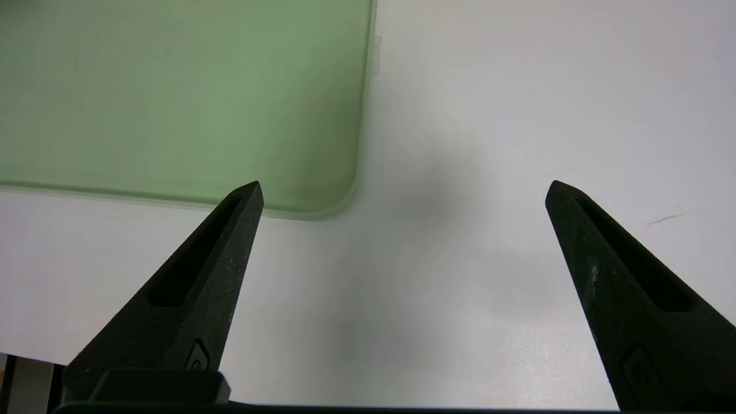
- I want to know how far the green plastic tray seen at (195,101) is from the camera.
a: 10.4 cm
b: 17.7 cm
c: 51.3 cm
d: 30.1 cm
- d
